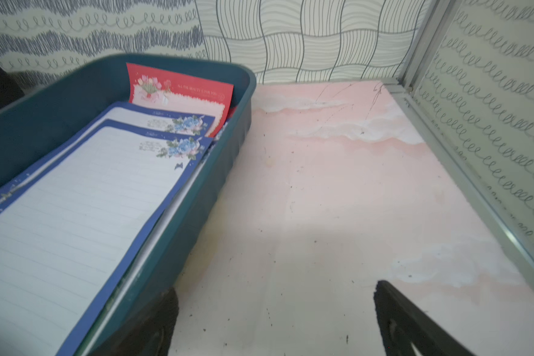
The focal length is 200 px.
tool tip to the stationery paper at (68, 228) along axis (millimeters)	94
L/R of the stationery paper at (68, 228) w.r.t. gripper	left
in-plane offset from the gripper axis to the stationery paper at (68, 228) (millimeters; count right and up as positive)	-202, -43
